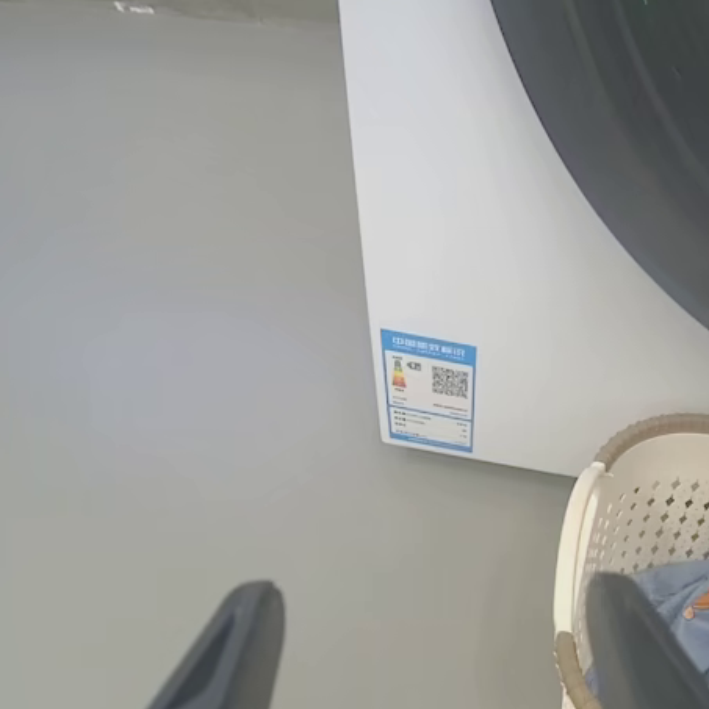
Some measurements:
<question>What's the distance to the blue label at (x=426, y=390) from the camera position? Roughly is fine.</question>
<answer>536 mm</answer>
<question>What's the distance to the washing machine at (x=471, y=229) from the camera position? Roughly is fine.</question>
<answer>425 mm</answer>
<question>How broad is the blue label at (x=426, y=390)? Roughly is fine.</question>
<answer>64 mm</answer>
